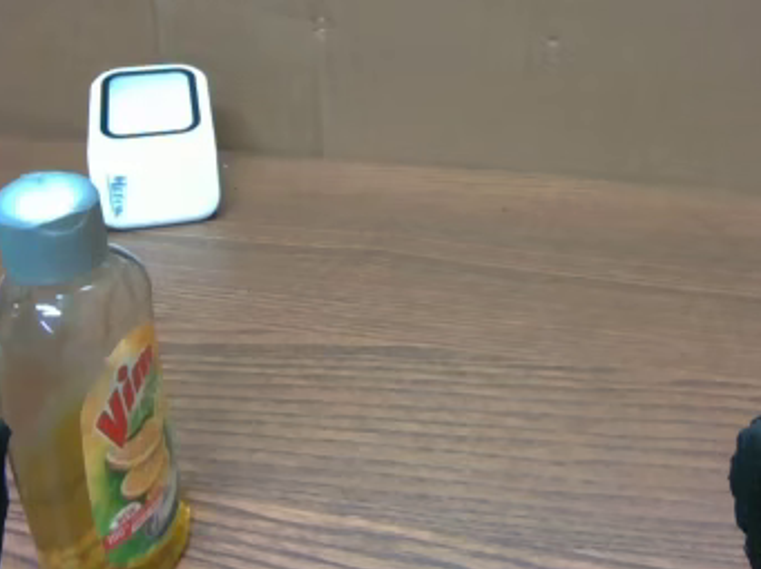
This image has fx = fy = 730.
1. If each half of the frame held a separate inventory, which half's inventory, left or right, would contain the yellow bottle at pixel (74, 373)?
Left
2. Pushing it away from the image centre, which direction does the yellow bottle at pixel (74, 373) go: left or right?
Left
